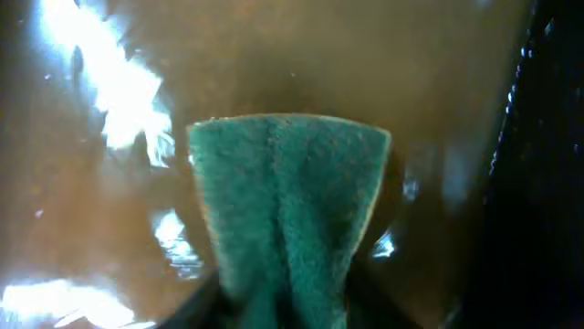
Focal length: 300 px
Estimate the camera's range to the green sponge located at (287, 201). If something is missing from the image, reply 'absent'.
8.7 centimetres
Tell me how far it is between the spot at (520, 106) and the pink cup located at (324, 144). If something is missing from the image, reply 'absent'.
absent
